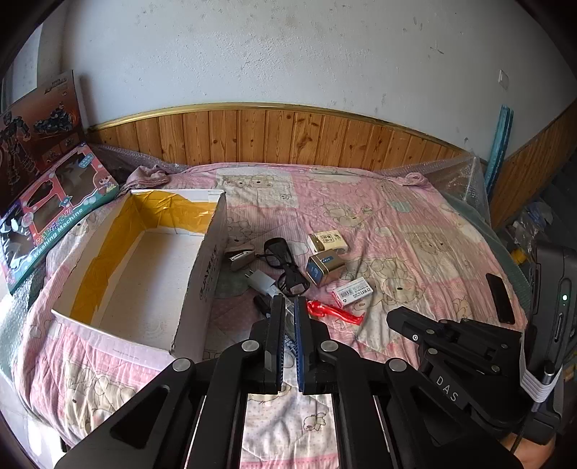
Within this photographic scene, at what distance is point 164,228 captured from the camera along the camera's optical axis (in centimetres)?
45.4

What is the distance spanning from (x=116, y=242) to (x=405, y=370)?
485mm

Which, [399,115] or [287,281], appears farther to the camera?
[399,115]

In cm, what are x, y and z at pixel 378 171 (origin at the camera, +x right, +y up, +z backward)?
(36.0, 29.3, -79.8)

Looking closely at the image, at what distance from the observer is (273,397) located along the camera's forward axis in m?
0.256

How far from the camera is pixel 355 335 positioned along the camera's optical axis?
32.9cm

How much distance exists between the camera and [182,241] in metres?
0.453

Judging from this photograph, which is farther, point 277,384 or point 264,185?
point 264,185

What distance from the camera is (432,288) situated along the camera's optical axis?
1.384ft

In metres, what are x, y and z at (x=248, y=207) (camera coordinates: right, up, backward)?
(-0.104, 0.097, -0.567)

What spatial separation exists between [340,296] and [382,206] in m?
0.395

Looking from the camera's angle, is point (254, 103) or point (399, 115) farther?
point (399, 115)

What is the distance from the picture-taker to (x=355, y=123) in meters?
0.658

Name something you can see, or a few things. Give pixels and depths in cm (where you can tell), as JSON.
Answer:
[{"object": "beige stapler", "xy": [239, 256], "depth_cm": 42.3}, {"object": "cream box", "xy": [328, 241], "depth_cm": 46.4}, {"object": "gold tin", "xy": [322, 268], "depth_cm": 38.2}, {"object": "white charger plug", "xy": [261, 281], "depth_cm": 38.4}, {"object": "black phone", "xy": [499, 297]}, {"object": "open white cardboard box", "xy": [202, 274], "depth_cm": 28.8}]

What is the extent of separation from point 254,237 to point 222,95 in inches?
18.59

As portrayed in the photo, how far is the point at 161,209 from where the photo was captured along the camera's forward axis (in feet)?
1.361

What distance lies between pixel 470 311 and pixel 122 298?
731 millimetres

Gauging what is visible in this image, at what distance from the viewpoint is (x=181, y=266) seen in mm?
405
